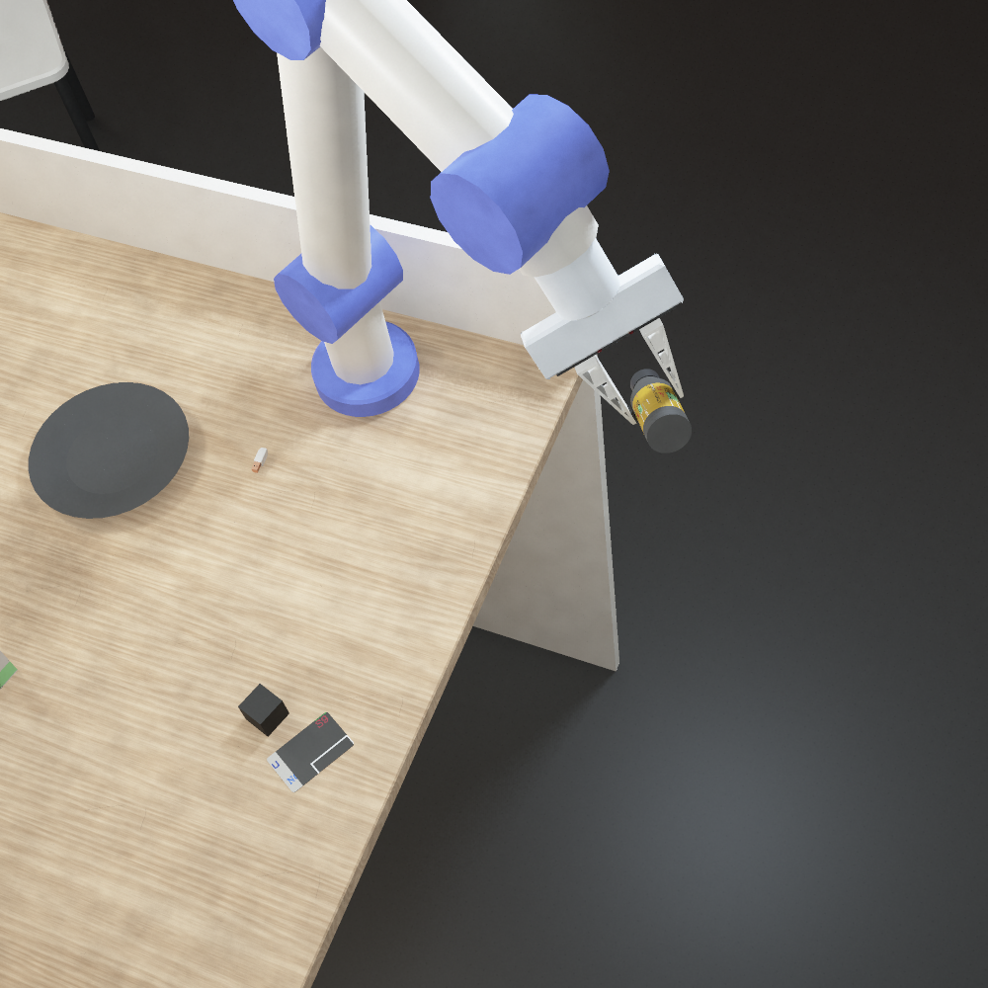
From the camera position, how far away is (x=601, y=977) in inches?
92.22

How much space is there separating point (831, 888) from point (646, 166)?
1.709 meters

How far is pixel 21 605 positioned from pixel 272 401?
1.329 ft

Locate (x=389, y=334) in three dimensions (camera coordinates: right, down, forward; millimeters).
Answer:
(-136, -208, 1855)

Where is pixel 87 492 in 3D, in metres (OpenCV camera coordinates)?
(-0.518, -0.002, 1.808)

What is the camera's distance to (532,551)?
7.731ft

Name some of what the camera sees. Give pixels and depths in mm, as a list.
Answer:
- plate [108, 450]: 1842 mm
- cube [264, 709]: 1585 mm

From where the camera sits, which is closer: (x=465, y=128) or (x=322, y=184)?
(x=465, y=128)

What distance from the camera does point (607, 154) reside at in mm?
3336

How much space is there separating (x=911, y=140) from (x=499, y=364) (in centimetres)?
181.2

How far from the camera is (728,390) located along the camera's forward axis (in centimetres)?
294.1

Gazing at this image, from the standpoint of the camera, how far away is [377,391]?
1807mm

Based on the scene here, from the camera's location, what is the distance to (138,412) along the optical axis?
6.120 ft

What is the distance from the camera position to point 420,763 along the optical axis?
101.42 inches

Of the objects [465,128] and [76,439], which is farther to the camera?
[76,439]

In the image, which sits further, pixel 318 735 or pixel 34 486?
pixel 34 486

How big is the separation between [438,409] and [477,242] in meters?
0.612

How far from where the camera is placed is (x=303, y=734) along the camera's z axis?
160.3 cm
